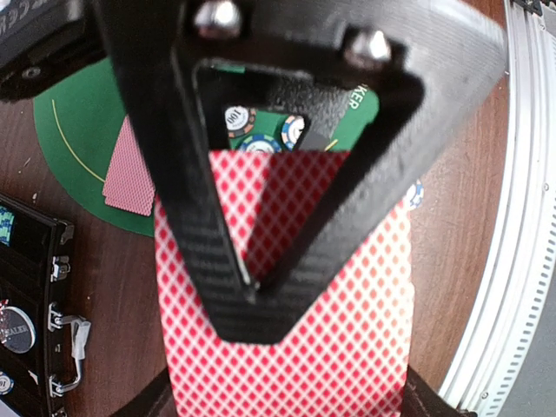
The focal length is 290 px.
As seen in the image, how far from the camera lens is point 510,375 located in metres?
0.267

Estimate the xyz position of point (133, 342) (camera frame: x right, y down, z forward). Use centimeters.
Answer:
(-16.2, 13.4, 26.3)

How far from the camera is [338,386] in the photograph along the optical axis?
0.066 meters

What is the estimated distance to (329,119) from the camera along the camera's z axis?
114mm

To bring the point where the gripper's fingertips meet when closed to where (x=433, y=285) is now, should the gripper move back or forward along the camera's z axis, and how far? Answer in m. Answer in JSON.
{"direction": "forward", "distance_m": 0.177}

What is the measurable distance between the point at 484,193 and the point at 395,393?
0.289m

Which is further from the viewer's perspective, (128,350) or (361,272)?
(128,350)

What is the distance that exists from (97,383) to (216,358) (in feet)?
1.086

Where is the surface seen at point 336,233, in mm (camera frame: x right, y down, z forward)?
(9, 3, 54)

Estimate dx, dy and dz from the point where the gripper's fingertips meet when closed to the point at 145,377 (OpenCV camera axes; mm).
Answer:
(-155, 123, 170)

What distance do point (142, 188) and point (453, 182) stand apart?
12.22 inches

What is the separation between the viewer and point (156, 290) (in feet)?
0.868

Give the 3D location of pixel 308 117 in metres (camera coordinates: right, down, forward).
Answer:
(0.009, -0.040, 0.113)

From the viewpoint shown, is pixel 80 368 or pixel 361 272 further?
pixel 80 368

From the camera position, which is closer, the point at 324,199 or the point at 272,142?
the point at 324,199

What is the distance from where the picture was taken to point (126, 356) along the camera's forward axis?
263 mm

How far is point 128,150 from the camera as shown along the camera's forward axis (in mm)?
258

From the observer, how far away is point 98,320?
26.3 cm

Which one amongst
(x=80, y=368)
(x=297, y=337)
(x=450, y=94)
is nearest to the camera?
(x=450, y=94)

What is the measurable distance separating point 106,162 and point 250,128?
15.7 cm

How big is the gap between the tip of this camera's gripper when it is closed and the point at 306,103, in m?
0.100

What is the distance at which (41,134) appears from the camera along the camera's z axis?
260 millimetres

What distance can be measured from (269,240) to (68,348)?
0.356m

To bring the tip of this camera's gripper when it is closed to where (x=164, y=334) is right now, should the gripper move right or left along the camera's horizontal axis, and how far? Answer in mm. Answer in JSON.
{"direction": "left", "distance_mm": 31}

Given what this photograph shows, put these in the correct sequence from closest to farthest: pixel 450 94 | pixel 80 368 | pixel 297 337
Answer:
pixel 450 94 < pixel 297 337 < pixel 80 368

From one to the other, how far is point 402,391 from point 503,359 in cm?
34.1

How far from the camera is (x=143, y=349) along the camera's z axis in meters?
0.264
